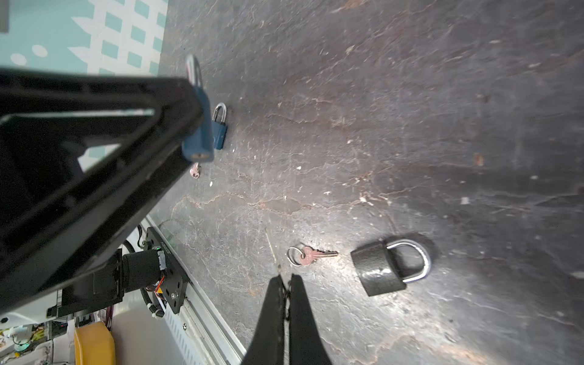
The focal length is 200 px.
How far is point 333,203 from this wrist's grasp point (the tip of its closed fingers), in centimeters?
10.6

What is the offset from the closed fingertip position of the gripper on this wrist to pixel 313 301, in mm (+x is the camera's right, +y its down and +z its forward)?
(26, 62, 100)

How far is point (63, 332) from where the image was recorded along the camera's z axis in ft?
2.953

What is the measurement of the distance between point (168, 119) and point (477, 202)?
17.2 cm

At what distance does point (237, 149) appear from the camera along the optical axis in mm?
285

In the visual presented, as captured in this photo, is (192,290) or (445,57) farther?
(192,290)

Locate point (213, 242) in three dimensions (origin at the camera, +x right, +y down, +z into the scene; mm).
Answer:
(-111, 96, 310)

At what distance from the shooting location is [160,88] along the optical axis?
73 mm

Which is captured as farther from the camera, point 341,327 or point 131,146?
point 341,327

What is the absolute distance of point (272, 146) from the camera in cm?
24.1

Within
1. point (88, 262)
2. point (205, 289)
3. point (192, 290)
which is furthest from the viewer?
point (192, 290)

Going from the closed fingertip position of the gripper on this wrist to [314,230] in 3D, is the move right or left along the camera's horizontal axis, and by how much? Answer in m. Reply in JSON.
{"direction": "right", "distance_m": 0.027}

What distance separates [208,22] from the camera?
0.360m

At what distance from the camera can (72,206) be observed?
0.190ft

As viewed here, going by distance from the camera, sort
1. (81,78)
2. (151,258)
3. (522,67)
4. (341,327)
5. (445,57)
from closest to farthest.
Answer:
(81,78), (522,67), (445,57), (341,327), (151,258)

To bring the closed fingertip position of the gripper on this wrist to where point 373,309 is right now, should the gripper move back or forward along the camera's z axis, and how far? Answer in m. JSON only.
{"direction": "forward", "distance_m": 0.067}

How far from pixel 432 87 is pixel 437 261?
0.112 meters

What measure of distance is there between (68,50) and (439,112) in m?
0.708

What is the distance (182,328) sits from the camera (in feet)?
1.150

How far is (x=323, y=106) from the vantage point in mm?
200

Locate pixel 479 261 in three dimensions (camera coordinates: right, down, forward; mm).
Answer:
(117, 49, 124)

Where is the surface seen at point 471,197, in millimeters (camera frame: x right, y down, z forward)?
(116, 13, 127)

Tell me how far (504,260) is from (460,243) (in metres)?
0.020

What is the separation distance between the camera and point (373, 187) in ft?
0.544

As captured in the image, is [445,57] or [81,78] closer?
[81,78]

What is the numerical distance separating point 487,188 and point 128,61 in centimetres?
73.3

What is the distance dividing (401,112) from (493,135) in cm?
5.5
